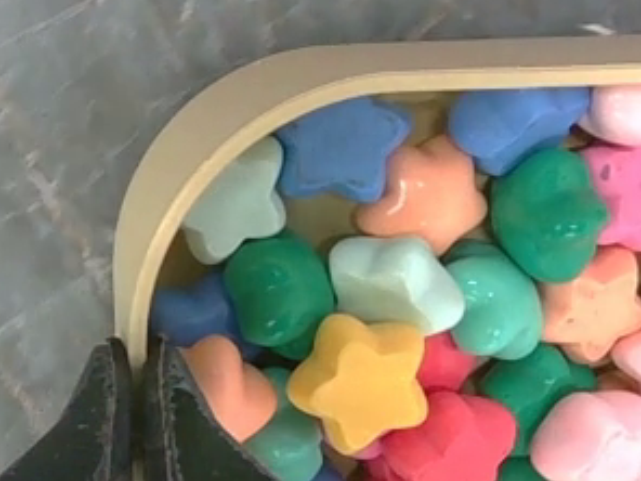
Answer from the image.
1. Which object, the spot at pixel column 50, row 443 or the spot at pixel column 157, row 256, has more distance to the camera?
The spot at pixel column 157, row 256.
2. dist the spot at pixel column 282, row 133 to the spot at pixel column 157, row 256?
3.6 cm.
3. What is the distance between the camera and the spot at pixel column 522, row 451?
18.4 cm.
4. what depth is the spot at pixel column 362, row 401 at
15.8 cm.
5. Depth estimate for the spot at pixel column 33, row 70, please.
15.7 cm.
